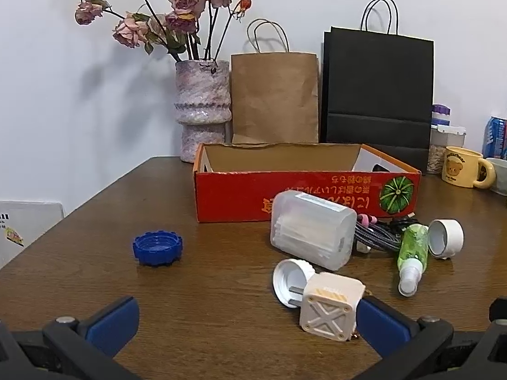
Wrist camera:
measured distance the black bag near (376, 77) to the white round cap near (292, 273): 60.0 centimetres.
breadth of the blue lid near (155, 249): 5.3 centimetres.
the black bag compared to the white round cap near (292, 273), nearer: The white round cap.
